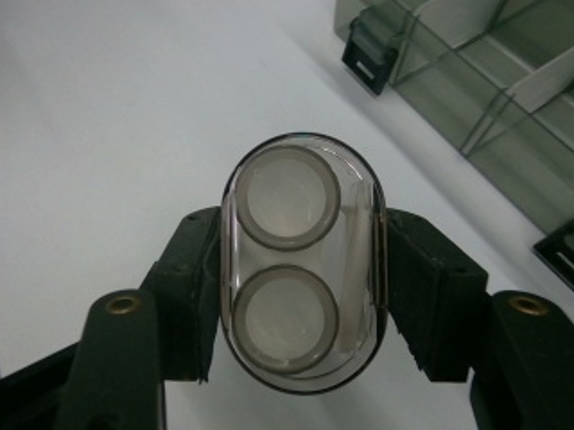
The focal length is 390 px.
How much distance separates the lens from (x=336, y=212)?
0.081 meters

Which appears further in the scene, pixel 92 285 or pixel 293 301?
pixel 92 285

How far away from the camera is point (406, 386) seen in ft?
0.453

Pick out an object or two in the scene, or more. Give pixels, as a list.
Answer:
- small clear oval case [302,260]

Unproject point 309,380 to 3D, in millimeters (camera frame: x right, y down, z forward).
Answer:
(5, 34, 81)

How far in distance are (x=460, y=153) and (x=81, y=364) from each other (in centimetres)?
16.9

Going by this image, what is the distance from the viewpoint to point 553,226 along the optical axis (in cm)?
15.4

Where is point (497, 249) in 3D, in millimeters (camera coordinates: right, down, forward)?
(83, 14, 159)

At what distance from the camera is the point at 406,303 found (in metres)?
0.080

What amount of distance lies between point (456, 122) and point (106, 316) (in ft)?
0.512

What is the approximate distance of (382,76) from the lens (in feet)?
0.579

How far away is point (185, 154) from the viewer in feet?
0.583

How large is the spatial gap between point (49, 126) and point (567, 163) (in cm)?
21.7

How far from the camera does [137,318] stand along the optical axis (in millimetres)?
62

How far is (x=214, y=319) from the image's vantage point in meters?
0.080

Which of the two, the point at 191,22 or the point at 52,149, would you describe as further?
the point at 191,22

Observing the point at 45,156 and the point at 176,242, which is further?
the point at 45,156
